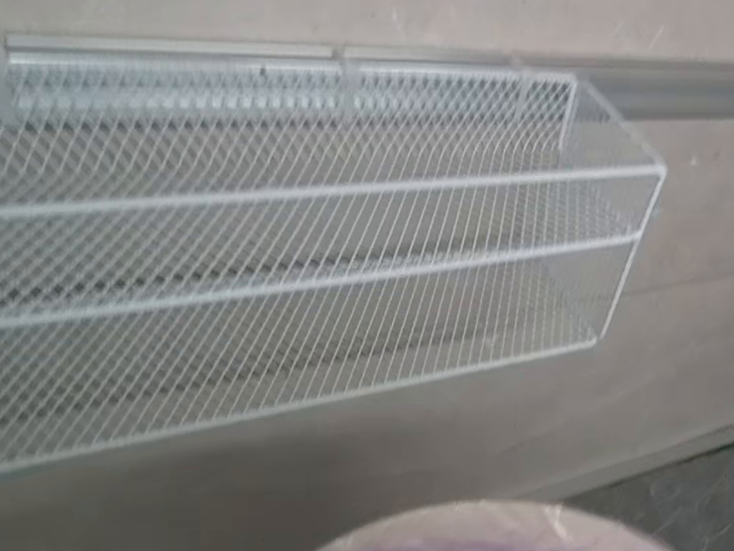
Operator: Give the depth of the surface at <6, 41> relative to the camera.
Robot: Its depth is about 37.2cm.
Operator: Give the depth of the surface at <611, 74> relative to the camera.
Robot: Its depth is about 44.5cm.
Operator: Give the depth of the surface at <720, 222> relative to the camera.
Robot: Its depth is about 57.5cm.
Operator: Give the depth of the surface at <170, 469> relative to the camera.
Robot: Its depth is about 53.8cm.
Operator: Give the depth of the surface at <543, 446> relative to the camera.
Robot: Its depth is about 66.2cm.
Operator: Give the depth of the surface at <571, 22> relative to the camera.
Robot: Its depth is about 43.5cm.
